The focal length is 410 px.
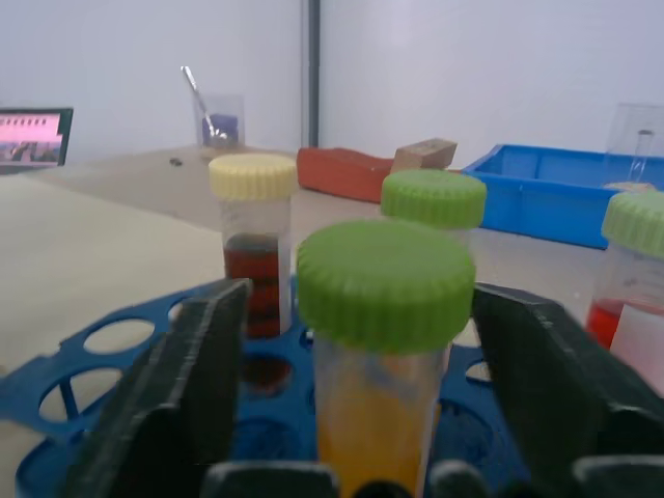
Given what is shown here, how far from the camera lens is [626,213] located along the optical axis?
118 millimetres

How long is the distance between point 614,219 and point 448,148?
46.9cm

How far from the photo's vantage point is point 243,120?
2.497 feet

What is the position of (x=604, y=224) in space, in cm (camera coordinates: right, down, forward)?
(8.6, -0.7, 12.7)

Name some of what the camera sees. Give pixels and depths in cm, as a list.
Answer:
- green-capped orange tube [382, 342]: 7.4 cm

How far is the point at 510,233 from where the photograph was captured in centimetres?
42.4

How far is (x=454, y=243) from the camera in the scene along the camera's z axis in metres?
0.085

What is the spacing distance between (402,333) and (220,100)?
745mm

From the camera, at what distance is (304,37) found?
0.968 meters

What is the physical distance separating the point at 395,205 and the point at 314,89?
37.87 inches

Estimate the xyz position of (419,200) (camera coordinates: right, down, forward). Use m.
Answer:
(0.028, -0.014, 0.126)

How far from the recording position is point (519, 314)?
3.10 inches

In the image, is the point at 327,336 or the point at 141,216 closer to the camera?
the point at 327,336

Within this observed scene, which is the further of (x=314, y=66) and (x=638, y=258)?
(x=314, y=66)

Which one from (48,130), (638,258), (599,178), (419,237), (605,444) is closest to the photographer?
(605,444)

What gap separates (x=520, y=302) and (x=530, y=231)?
1.225 feet

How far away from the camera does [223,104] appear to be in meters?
0.732

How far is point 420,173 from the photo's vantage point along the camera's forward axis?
0.146 metres
